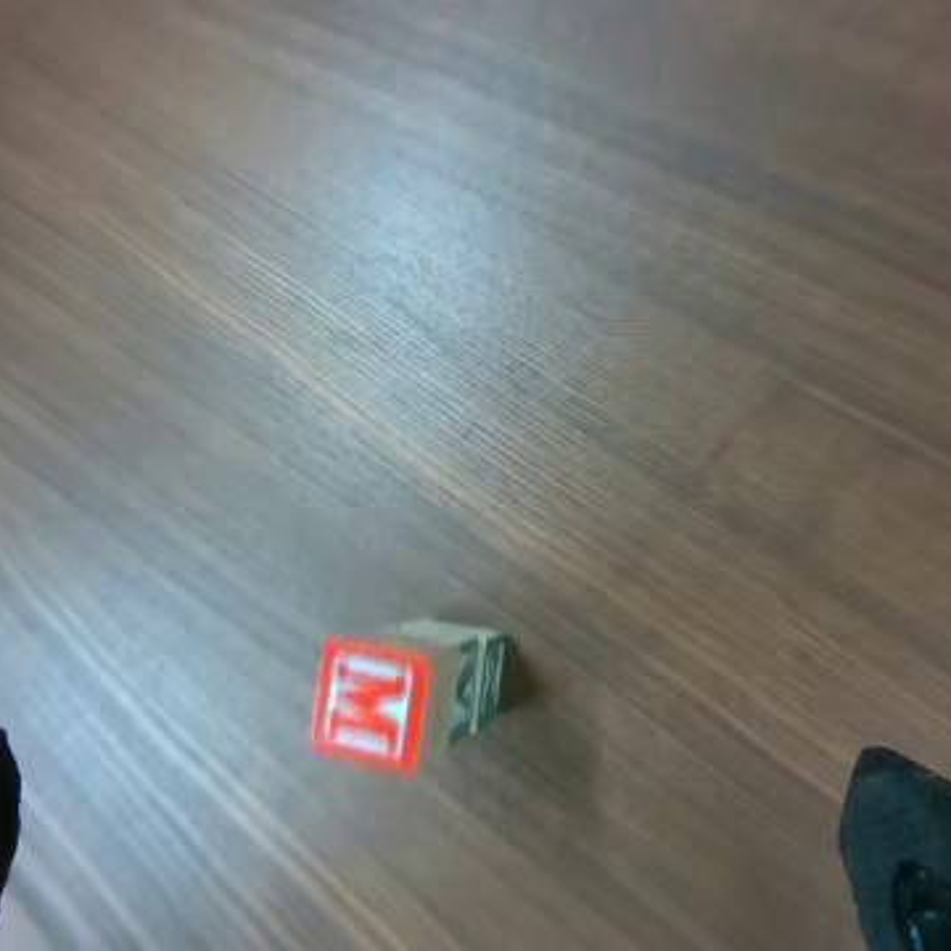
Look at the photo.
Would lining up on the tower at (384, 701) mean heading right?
no
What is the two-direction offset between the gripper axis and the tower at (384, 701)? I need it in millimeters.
13 millimeters left, then 75 millimeters down
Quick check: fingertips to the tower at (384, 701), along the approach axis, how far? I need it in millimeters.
106 millimeters
